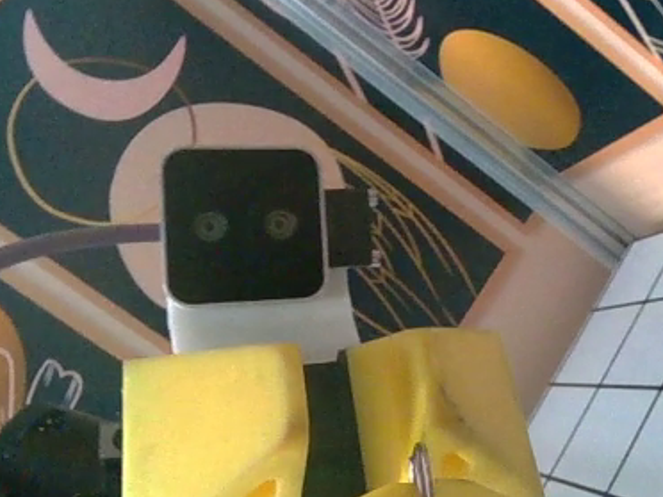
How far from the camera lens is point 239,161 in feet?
0.63

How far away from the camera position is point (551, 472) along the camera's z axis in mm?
629

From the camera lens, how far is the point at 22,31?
0.79 m

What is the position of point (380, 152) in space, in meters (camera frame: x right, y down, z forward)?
(0.059, -0.113, 0.831)

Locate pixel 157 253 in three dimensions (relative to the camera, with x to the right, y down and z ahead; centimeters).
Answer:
(-18.2, 0.6, 77.3)

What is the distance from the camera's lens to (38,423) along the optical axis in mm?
244

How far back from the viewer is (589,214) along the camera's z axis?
82.8 centimetres

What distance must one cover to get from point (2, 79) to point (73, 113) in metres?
0.08

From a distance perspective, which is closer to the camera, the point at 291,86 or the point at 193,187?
the point at 193,187

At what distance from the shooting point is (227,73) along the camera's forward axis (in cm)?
81.8

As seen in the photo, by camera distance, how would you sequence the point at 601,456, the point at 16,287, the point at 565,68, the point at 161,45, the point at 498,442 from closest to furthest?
the point at 498,442, the point at 601,456, the point at 565,68, the point at 16,287, the point at 161,45

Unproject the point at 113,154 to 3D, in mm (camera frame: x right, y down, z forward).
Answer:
(-230, -100, 784)

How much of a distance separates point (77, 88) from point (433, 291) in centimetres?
44.8

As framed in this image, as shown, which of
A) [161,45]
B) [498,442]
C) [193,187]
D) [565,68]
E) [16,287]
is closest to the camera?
[498,442]

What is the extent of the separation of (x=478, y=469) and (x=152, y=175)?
727 mm

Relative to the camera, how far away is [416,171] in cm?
83.4

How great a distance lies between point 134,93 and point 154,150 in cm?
6.7

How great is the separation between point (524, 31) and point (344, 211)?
53.1 centimetres

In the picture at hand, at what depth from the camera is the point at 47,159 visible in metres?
0.77

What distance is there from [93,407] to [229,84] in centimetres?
37.5

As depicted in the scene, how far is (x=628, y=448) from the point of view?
0.54 m

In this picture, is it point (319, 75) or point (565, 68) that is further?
point (319, 75)

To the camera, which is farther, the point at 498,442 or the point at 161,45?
the point at 161,45
